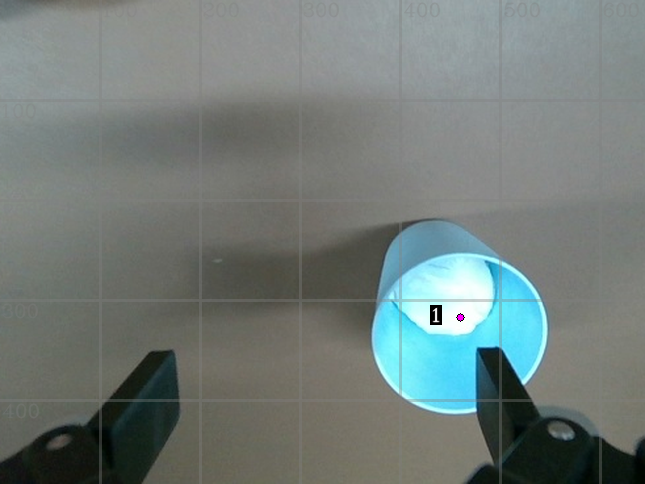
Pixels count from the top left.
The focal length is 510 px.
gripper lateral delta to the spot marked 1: right 0.064 meters
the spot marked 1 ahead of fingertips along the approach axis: 0.104 meters
